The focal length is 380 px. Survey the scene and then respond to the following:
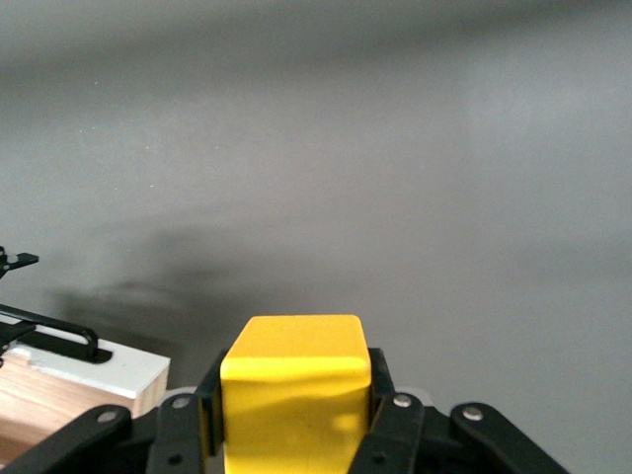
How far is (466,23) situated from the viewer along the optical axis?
46.6 cm

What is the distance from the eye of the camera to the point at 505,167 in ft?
1.646

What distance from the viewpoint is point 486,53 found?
0.472 meters

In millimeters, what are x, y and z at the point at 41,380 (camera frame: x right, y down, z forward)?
(-362, 186, 495)

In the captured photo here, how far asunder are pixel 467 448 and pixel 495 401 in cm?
57.7

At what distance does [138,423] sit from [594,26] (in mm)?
595

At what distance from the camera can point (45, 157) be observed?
22.87 inches

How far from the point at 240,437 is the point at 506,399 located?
58.6 centimetres

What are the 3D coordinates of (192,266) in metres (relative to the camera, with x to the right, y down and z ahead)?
(-0.197, 0.043, 0.595)

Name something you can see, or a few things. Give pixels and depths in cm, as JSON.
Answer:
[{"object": "block", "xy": [294, 386], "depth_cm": 12.5}]

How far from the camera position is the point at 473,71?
478 mm

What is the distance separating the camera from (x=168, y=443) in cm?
9.2

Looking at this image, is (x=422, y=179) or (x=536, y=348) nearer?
(x=422, y=179)

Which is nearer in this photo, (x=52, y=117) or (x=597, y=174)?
(x=597, y=174)

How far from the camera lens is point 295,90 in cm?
51.1

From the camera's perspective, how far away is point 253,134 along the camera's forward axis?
1.748ft

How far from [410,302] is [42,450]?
1.690 feet

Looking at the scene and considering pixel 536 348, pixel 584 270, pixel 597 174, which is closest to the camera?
pixel 597 174
